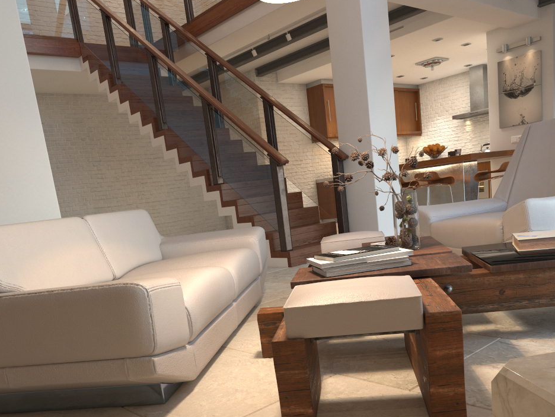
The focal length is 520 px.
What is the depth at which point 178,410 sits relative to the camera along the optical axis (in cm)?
182

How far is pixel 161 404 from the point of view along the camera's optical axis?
189 cm

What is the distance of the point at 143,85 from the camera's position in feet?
22.9

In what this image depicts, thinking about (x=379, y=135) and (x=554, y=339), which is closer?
(x=554, y=339)

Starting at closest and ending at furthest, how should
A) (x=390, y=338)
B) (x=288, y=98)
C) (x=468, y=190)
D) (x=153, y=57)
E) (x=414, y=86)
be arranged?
(x=390, y=338), (x=153, y=57), (x=468, y=190), (x=288, y=98), (x=414, y=86)

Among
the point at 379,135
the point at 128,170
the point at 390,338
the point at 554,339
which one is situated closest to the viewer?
the point at 554,339

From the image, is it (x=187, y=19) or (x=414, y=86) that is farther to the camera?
(x=414, y=86)

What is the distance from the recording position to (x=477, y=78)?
1163cm

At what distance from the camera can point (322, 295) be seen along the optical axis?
1.55 meters

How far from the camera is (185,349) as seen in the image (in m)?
1.94

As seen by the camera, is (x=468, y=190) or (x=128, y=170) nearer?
(x=468, y=190)

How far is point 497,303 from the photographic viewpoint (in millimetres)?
2173

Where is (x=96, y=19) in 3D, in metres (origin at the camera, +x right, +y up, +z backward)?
(-2.48, 2.53, -7.67)

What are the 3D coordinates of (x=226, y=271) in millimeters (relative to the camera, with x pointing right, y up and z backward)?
(-261, -322, -2646)

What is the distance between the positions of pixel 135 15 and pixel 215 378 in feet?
25.3

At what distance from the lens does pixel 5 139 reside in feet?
10.6

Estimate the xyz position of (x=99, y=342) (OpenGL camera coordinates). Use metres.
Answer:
(-0.59, -0.43, -1.65)

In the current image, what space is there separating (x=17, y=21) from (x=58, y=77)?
5346 millimetres

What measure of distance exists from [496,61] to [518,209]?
21.8 feet

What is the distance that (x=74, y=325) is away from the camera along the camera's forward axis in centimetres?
166

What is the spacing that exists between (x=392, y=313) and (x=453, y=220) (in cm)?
219

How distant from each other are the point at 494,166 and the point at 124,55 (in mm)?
6015

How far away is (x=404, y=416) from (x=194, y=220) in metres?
9.63
